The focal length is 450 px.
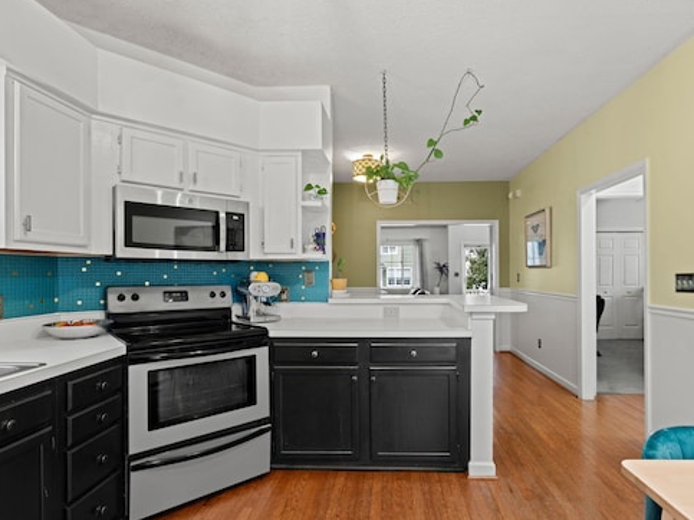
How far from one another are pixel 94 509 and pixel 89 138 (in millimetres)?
1885

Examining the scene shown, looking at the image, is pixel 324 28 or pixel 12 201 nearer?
pixel 12 201

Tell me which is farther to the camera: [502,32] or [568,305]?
[568,305]

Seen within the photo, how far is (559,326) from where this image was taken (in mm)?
4709

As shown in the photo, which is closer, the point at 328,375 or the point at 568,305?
the point at 328,375

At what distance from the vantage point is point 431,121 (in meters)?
4.14

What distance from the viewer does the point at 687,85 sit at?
103 inches

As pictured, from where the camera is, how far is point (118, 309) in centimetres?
283

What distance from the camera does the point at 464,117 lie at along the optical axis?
4055 millimetres

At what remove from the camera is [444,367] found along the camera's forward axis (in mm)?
2660

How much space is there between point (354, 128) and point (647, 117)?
2.43 meters

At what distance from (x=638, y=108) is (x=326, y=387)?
9.64 ft

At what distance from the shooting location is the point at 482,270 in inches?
325

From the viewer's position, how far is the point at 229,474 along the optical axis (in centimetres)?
249

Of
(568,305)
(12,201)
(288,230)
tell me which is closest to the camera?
(12,201)

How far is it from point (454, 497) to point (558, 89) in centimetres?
298

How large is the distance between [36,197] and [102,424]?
109cm

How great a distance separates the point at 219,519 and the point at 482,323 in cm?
177

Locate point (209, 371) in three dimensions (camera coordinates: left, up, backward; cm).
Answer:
(75, -61, -247)

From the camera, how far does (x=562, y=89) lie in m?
3.39

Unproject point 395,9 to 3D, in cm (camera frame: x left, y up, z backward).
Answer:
(-26, 132, -241)

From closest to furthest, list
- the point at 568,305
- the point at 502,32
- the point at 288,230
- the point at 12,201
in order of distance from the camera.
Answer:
the point at 12,201 → the point at 502,32 → the point at 288,230 → the point at 568,305

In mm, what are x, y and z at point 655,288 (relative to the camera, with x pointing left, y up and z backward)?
(-2106, -192, -2925)
